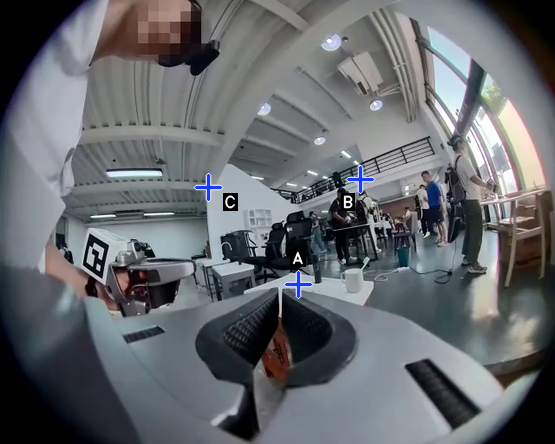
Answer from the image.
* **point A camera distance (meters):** 0.80
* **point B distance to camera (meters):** 5.78
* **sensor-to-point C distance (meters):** 3.05
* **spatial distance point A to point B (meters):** 6.75
